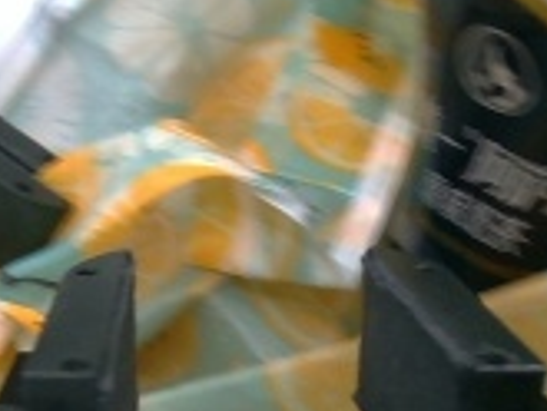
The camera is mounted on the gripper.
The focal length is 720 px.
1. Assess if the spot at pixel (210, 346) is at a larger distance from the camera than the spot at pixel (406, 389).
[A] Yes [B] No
A
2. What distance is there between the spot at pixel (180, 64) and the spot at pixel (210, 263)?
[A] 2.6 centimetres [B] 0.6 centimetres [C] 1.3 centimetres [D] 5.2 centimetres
D
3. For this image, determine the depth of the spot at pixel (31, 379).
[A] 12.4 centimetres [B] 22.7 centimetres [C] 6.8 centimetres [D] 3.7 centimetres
C
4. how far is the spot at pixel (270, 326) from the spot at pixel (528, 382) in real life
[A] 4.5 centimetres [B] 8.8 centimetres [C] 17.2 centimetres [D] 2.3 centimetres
B
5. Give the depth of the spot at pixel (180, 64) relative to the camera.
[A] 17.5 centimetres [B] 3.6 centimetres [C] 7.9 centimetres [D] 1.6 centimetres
A
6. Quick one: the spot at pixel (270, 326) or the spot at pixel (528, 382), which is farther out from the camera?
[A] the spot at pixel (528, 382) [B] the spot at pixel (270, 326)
B
